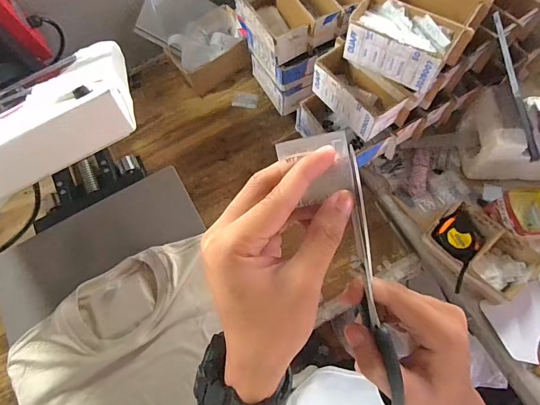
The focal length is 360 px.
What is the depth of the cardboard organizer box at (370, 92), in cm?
63.0
